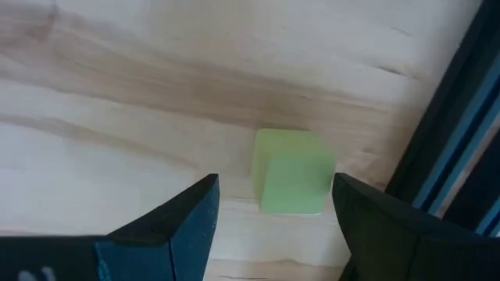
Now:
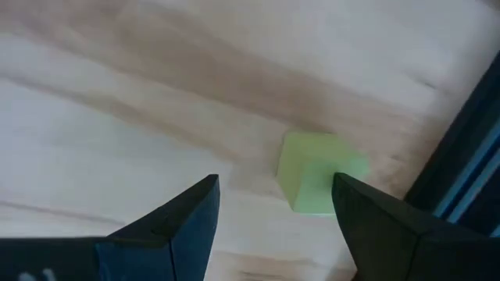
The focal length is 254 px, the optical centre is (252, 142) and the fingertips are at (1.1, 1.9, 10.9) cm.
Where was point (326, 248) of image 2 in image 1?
[310, 248]
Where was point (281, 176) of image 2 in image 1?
[254, 177]
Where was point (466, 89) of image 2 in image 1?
[436, 71]
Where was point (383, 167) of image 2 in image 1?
[356, 161]
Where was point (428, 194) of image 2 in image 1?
[406, 185]
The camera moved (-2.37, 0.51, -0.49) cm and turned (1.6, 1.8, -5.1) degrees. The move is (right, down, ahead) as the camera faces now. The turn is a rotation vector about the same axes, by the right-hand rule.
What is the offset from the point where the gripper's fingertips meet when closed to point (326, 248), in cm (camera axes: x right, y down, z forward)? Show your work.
Match in image 1: (310, 248)
Lens distortion: small
With the camera's turn undone = (310, 248) rotated by (-1.6, -1.8, 5.1) degrees = (292, 260)
Parallax in x = 292 - 326 = -34 px
Pixels from centre = 292 - 252 = 40 px
Depth = (focal length * move right - pixels from centre * move ahead) / parallax = (254 * (-2.37) - 40 * (-0.49)) / (-34) = (-601.98 - (-19.6)) / (-34) = -582.38 / (-34) = 17.1 cm
Right of the camera = (x - centre x) * depth / focal length = (326 - 252) * 17.1 / 254 = 5.0 cm
Down from the camera = (y - centre y) * depth / focal length = (248 - 142) * 17.1 / 254 = 7.1 cm
From the fingertips = (right, down, depth) - fingertips = (5.0, 7.1, 17.1) - (1.1, 1.9, 10.9) = (3.9, 5.2, 6.2) cm
Would the fingertips close on that exact spot? no
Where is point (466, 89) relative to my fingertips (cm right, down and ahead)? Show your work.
Match in image 1: (436, 71)
Lens distortion: small
With the camera's turn undone = (436, 71) rotated by (-1.6, -1.8, 5.1) degrees = (428, 96)
Parallax in x = 428 - 466 = -38 px
Pixels from centre = 428 - 252 = 176 px
Depth = (focal length * move right - pixels from centre * move ahead) / parallax = (254 * (-2.37) - 176 * (-0.49)) / (-38) = (-601.98 - (-86.24)) / (-38) = -515.74 / (-38) = 13.6 cm
Right of the camera ~ 11.6 cm
Down from the camera ~ -2.9 cm
From the fingertips = (right, down, depth) - fingertips = (11.6, -2.9, 13.6) - (1.1, 1.9, 10.9) = (10.5, -4.8, 2.7) cm
Would the fingertips close on that exact spot? no
